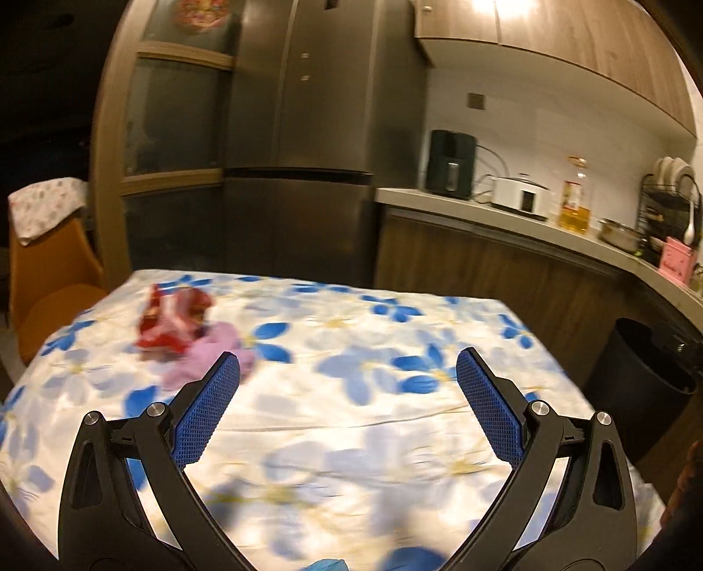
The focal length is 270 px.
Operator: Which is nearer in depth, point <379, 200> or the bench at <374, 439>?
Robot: The bench at <374, 439>
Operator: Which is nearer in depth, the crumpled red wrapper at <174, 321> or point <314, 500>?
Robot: Point <314, 500>
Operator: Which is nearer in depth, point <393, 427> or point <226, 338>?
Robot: Point <393, 427>
